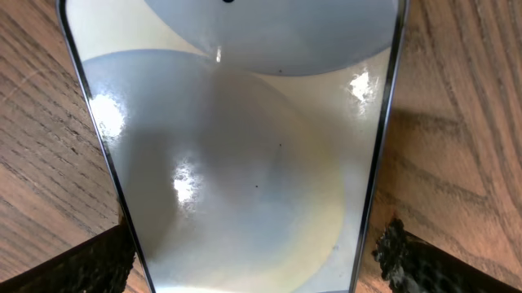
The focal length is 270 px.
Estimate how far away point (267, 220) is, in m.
0.083
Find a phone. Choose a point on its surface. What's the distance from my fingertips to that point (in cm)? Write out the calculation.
Where the fingertips would meet: pixel (259, 240), depth ≈ 9.5 cm
Phone: pixel (238, 88), depth ≈ 6.6 cm
Forward = object depth - fingertip depth = 6.6 - 9.5 = -2.9 cm
Right of the fingertips ≈ -0.5 cm
Down from the fingertips ≈ -4.8 cm
Distance = √(forward² + right² + down²) = √((-2.9)² + (-0.5)² + (-4.8)²) = 5.6 cm
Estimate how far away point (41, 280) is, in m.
0.059
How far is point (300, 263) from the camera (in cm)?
9.1
